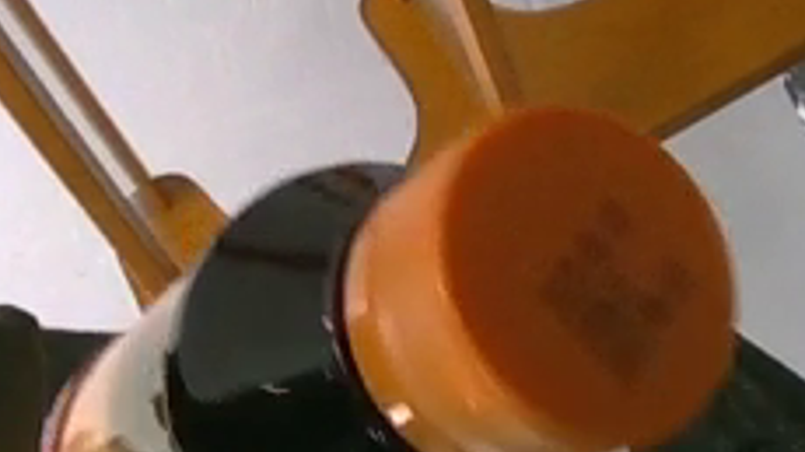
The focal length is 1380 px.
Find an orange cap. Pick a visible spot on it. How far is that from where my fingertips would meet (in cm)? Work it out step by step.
Where the fingertips would meet: pixel (333, 333), depth ≈ 14.9 cm
Orange cap: pixel (540, 278), depth ≈ 10.4 cm
Forward = object depth − fingertip depth = 10.4 − 14.9 = -4.5 cm
Right of the fingertips ≈ 1.8 cm
Down from the fingertips ≈ -0.9 cm
Total distance = √(forward² + right² + down²) = √((-4.5)² + 1.8² + (-0.9)²) = 4.9 cm
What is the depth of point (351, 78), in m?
0.700
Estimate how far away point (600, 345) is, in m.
0.104
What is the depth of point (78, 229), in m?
0.693
